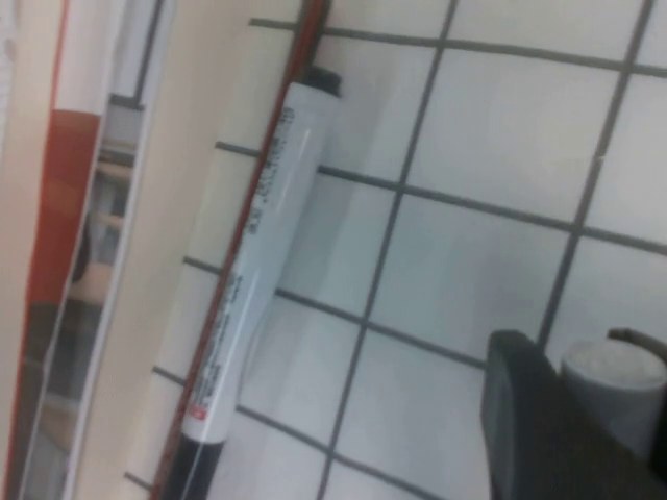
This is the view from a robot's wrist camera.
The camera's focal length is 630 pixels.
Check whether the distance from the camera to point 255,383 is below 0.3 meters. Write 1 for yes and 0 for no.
1
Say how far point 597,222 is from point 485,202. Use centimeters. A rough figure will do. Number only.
3
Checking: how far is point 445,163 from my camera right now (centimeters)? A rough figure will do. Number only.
19
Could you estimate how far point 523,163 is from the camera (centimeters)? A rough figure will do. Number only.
18
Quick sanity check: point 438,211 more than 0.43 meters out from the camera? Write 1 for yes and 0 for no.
0
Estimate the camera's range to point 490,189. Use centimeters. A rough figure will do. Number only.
18
